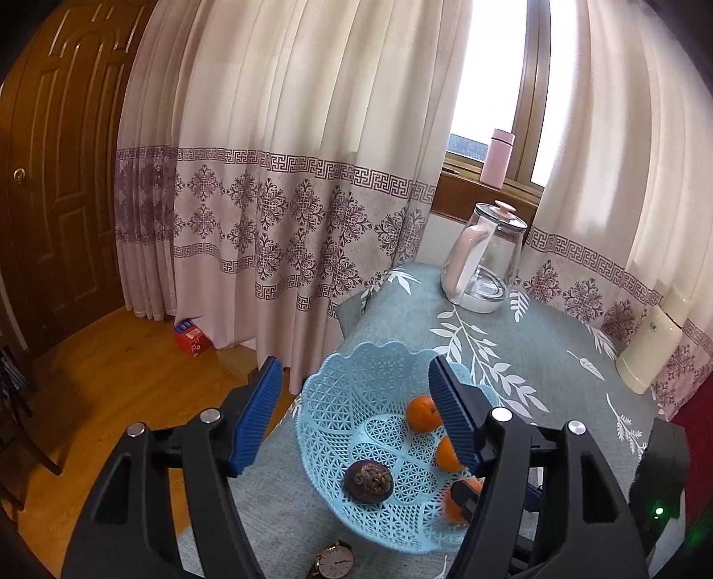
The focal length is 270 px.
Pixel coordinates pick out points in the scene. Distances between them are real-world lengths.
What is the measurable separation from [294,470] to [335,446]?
44 mm

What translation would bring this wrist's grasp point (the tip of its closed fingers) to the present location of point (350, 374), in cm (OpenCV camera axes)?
(-0.3, 4.6, 13.2)

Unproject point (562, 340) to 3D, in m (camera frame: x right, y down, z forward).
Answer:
(0.442, 0.103, 0.451)

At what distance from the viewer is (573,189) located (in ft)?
1.551

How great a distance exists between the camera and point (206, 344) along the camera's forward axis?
117.5 centimetres

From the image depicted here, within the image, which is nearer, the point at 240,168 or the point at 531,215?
the point at 531,215

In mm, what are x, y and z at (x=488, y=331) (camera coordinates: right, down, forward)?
(238, 69, 443)

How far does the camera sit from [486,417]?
3.08 inches

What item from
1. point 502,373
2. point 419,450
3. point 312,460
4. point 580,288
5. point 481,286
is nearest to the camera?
point 312,460

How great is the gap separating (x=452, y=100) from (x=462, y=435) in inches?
28.35

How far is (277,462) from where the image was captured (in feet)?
0.668

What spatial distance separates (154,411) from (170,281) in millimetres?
648

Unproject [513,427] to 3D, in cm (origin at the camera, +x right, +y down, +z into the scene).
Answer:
(5.1, 4.3, 7.0)

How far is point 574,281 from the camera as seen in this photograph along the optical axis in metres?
0.571

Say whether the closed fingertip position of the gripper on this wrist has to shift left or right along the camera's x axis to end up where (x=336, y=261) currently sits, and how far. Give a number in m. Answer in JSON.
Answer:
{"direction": "left", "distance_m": 0.049}

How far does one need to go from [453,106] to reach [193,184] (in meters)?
0.938

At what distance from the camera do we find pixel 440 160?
609mm

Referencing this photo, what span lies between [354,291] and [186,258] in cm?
75.0

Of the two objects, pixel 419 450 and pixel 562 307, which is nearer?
pixel 419 450

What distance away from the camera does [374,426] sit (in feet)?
0.821

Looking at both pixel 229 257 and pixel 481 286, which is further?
pixel 229 257

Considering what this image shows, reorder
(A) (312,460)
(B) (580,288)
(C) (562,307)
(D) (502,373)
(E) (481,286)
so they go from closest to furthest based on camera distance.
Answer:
(A) (312,460)
(D) (502,373)
(E) (481,286)
(B) (580,288)
(C) (562,307)

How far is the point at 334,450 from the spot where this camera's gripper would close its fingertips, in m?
0.131

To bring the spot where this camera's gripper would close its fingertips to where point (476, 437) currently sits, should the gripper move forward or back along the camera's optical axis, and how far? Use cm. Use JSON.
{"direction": "back", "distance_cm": 5.7}

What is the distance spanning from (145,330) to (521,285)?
1.637 meters

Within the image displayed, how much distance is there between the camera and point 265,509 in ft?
0.527

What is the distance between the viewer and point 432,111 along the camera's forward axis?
551mm
